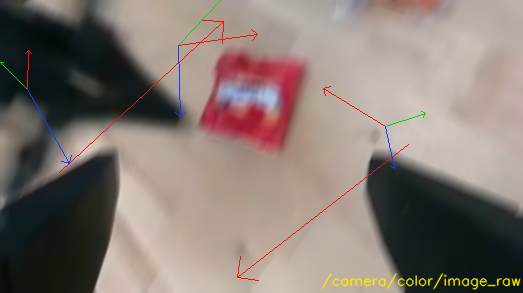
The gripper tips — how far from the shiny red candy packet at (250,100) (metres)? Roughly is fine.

0.24

